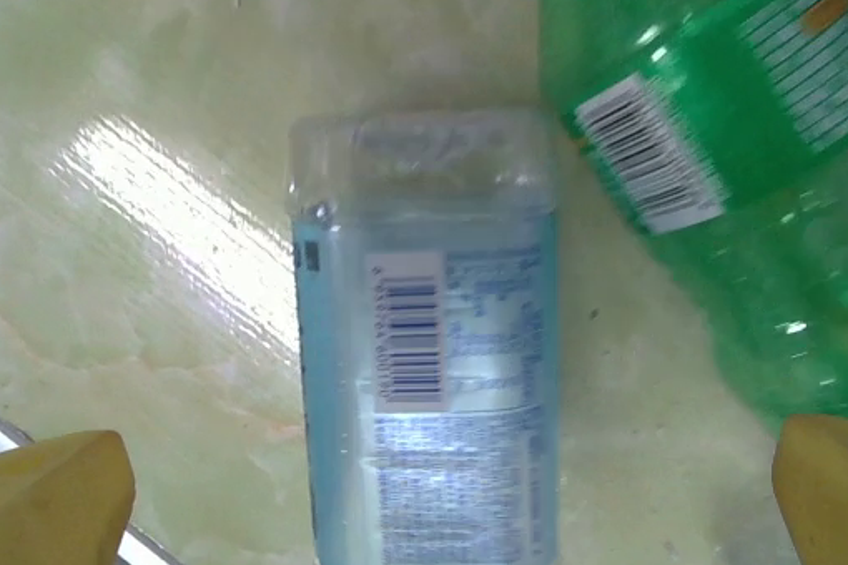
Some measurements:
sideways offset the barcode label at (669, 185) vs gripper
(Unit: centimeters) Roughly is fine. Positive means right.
4
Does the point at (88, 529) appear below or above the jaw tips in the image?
below
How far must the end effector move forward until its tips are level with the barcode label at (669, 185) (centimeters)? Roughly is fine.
5
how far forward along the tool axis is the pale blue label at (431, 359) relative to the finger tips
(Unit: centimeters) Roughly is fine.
3
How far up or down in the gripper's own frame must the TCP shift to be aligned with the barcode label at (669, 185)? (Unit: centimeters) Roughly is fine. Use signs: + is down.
-2
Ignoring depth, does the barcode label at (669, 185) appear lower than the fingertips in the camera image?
no
